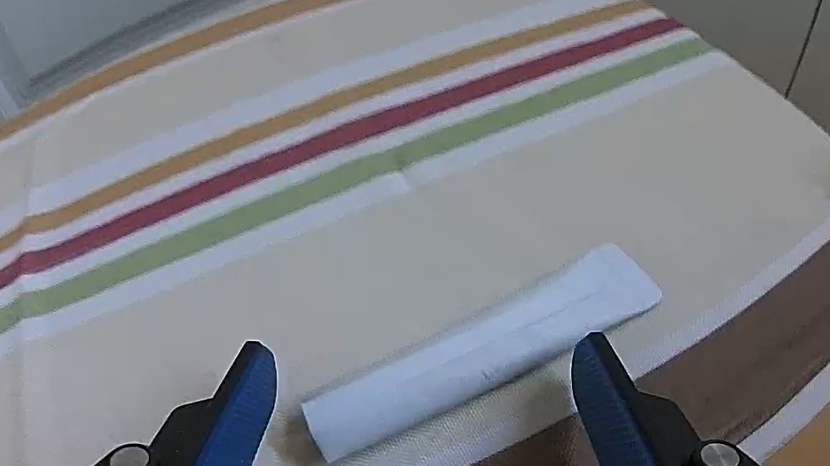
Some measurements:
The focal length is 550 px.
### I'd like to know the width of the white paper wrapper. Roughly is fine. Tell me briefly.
18 millimeters or so.

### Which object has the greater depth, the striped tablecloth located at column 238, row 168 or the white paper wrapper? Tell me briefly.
The striped tablecloth.

